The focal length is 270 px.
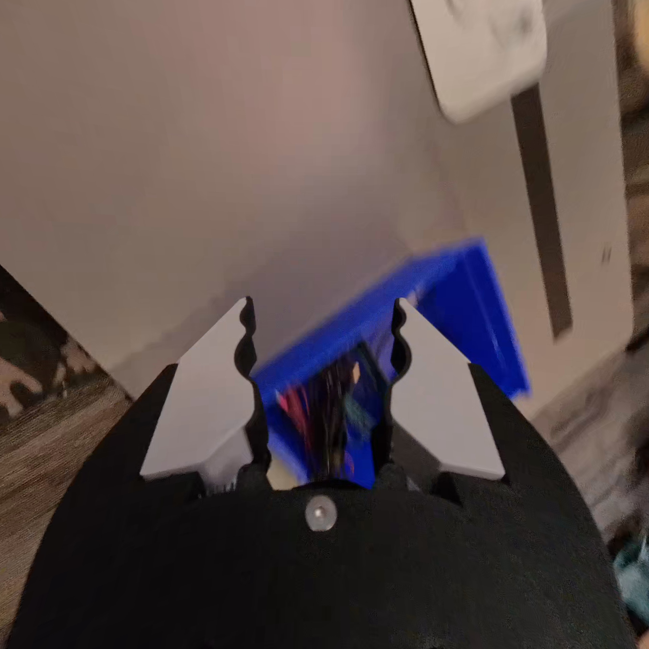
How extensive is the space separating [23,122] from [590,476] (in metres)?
3.096

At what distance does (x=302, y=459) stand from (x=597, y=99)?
635 mm

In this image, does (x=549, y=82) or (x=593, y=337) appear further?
(x=593, y=337)

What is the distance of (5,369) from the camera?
11.76 inches

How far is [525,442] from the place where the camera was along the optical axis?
6.6cm

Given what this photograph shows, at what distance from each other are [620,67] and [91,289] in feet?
6.930

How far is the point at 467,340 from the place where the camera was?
37.5 cm

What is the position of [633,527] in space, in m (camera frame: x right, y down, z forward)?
(2.763, 1.815, 2.434)

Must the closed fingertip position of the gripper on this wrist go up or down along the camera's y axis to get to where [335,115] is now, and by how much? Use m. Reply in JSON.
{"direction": "up", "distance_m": 0.209}

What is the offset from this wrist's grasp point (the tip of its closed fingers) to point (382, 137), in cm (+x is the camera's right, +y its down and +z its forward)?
(6.6, -19.9, 15.8)

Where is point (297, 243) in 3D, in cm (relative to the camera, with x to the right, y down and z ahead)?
(-3.0, -9.3, 31.2)

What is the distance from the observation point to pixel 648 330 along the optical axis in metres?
1.763

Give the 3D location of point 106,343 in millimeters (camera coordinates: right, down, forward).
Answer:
(-222, 19, 278)

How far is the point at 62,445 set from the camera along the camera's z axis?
0.915m

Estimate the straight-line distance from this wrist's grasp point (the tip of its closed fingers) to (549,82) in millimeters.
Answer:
465

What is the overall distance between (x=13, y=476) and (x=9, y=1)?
4.205ft

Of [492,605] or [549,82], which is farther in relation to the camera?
[549,82]

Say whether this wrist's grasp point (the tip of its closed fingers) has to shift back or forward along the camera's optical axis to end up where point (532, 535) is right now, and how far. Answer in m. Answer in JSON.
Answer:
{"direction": "back", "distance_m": 0.102}

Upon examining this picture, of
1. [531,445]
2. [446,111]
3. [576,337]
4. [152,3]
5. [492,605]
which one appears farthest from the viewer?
[576,337]

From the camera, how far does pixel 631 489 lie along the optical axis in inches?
88.45

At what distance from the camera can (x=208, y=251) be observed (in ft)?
0.939

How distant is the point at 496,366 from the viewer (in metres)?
0.356

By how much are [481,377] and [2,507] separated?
1508 millimetres

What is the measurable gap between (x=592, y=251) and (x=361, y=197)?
0.427 metres

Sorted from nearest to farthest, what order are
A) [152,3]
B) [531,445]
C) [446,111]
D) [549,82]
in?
[531,445]
[152,3]
[446,111]
[549,82]

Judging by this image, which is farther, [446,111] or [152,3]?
[446,111]

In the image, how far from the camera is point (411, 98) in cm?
31.0
